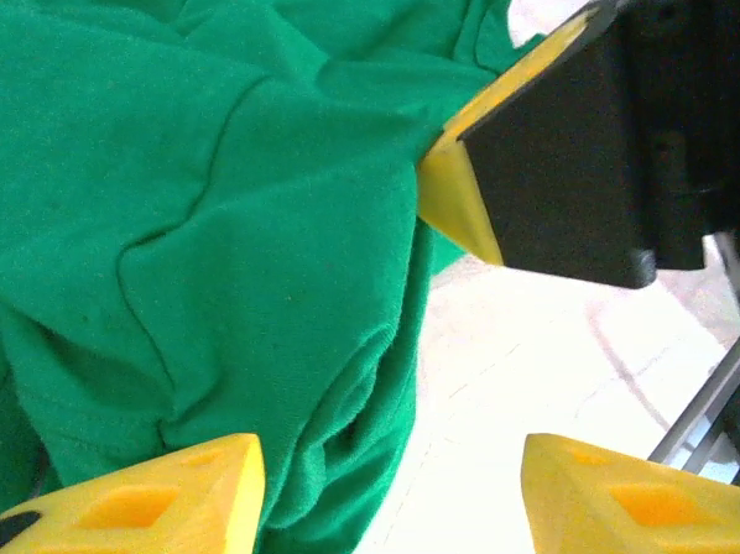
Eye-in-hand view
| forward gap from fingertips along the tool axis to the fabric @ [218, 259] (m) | 0.041 |
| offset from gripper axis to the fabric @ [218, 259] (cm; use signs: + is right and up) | [-4.3, 2.4] |
